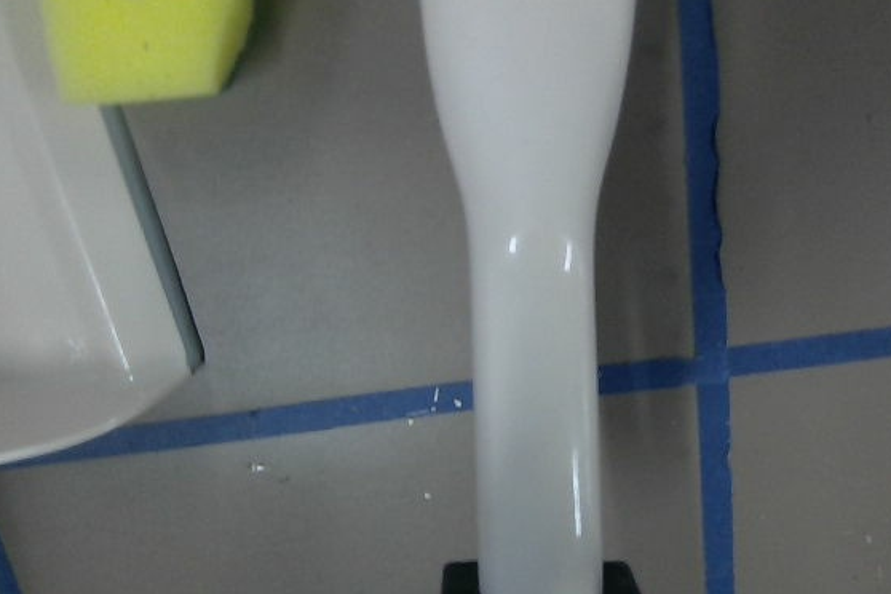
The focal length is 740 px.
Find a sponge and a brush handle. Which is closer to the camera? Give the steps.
Sponge: pixel (138, 27), depth ≈ 16.8 cm
Brush handle: pixel (526, 35), depth ≈ 13.2 cm
Comparison: 13.2 < 16.8
Closer: brush handle
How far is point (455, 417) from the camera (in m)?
0.229
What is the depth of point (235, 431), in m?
0.231
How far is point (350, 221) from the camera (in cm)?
21.0
